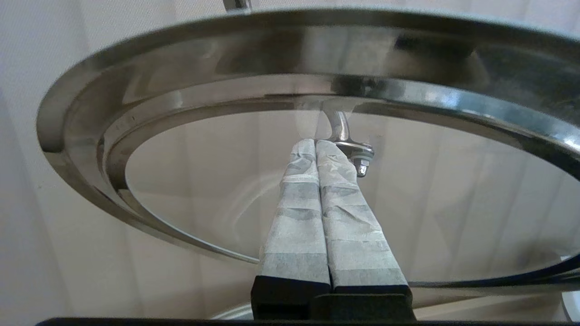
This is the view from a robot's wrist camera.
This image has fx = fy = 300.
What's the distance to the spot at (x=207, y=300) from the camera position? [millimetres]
approx. 369 millimetres

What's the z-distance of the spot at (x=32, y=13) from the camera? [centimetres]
approx. 23 centimetres

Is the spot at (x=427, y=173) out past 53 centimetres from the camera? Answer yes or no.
no

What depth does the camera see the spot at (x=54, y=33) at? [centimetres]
approx. 24 centimetres

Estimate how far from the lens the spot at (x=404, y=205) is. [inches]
approx. 15 inches

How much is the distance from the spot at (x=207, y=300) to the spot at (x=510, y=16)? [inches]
approx. 19 inches

